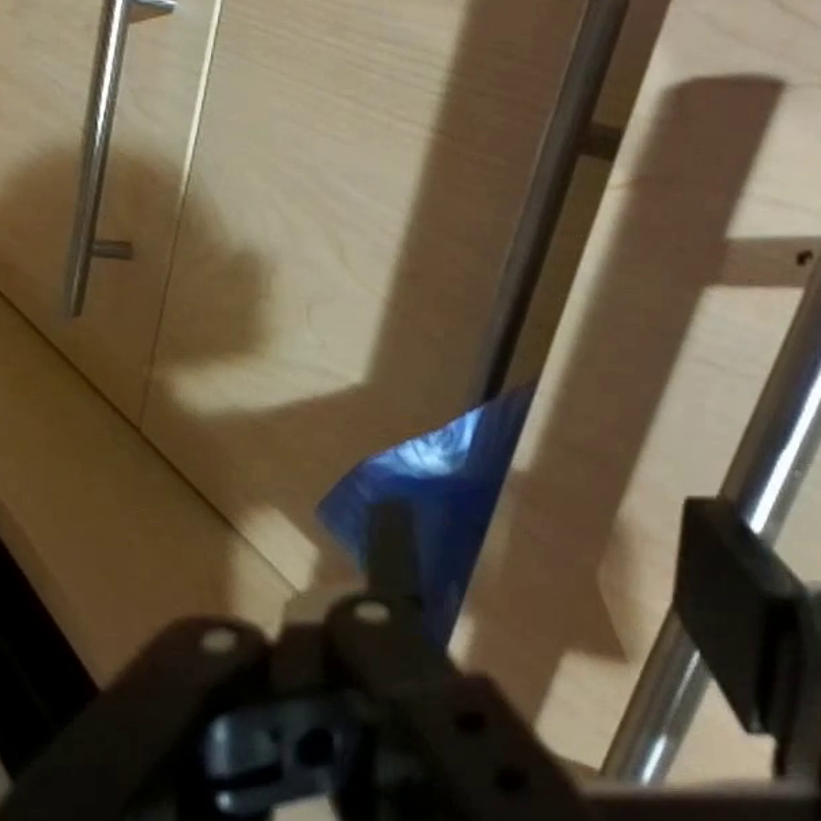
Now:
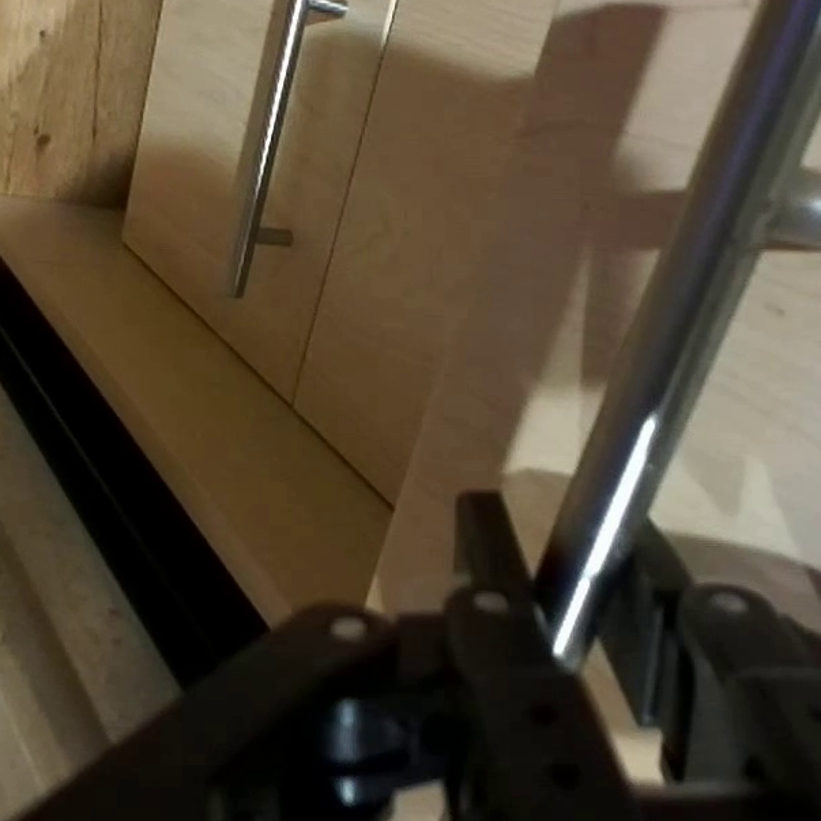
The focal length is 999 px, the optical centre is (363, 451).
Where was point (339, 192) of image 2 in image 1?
[176, 199]
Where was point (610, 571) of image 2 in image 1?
moved
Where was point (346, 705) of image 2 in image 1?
on the gripper
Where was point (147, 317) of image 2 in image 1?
out of view
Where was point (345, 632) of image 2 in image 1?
on the gripper
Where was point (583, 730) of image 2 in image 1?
on the gripper
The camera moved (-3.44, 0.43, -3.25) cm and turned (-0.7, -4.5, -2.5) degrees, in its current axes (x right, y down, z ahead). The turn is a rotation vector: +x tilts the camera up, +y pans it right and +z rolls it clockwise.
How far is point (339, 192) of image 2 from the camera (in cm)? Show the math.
Match in image 1: (176, 199)
Lens distortion: small
With the camera's turn undone = (176, 199) rotated by (0.7, 4.5, 2.5) degrees = (267, 183)
Shift in x = 267 - 339 = -72 px
Pixels from centre = 267 - 363 = -96 px
Depth = (focal length × move right - pixels from centre × move ahead) / shift = (999 × (-3.44) - (-96) × (-3.25)) / (-72) = (-3436.56 - 312) / (-72) = -3748.56 / (-72) = 52.1 cm
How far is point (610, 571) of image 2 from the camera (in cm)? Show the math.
Match in image 1: it moved, so can't triangulate
Estimated depth ≈ 14.8 cm
